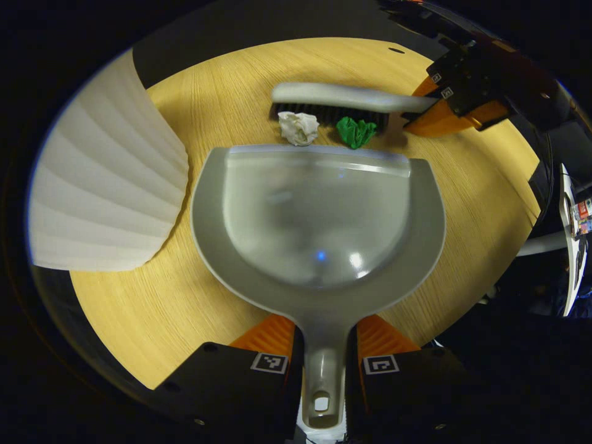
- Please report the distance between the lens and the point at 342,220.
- 131mm or so.
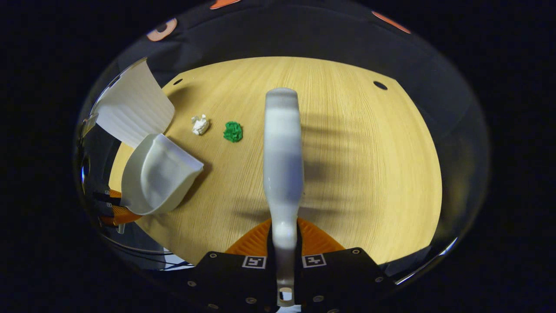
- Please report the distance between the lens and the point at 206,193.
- 195mm or so.
